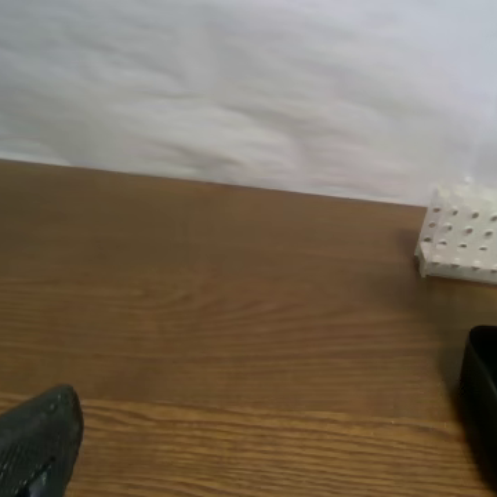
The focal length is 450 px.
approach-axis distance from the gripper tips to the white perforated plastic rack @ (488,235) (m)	0.356
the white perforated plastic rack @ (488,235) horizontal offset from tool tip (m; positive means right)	0.188
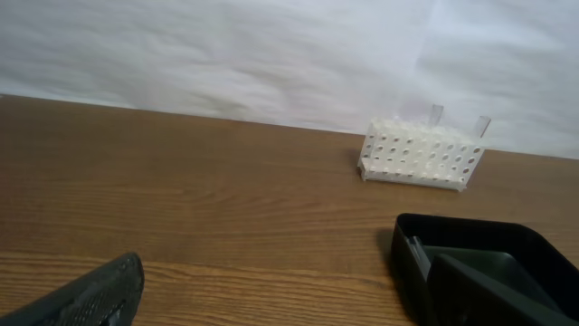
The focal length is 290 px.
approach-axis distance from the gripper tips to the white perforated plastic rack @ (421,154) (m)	0.356
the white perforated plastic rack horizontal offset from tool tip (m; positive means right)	0.207
